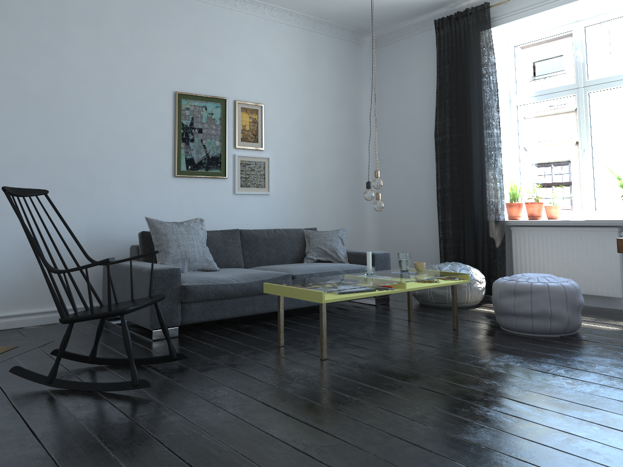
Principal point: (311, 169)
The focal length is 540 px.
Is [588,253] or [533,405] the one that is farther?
[588,253]

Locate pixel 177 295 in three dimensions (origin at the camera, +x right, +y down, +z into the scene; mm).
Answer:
(-932, 877, 3740)

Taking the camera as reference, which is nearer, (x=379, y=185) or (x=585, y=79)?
(x=379, y=185)

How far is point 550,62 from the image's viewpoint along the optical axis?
558cm

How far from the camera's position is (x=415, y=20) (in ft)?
20.4

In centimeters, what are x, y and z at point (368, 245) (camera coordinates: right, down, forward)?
(70, 93, 655)

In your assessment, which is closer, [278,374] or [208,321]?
[278,374]

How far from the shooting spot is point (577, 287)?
371 centimetres

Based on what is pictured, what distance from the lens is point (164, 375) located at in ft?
9.27

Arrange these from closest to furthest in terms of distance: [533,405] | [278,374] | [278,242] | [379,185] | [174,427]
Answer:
[174,427], [533,405], [278,374], [379,185], [278,242]

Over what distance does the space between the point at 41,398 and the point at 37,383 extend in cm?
26

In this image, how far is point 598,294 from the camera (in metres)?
4.65

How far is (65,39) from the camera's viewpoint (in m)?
4.51

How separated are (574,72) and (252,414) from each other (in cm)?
470

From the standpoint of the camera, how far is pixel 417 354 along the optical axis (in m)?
3.20

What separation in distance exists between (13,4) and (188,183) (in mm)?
2063

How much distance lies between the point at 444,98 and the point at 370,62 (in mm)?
1338

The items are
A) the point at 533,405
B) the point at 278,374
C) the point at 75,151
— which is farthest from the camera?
the point at 75,151

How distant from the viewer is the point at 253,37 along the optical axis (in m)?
5.71

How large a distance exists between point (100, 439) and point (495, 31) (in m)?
5.19

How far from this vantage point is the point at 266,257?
5.07 metres

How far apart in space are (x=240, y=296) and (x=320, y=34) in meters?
3.47

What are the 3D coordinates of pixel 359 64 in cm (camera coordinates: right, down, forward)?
(60, -132, 669)
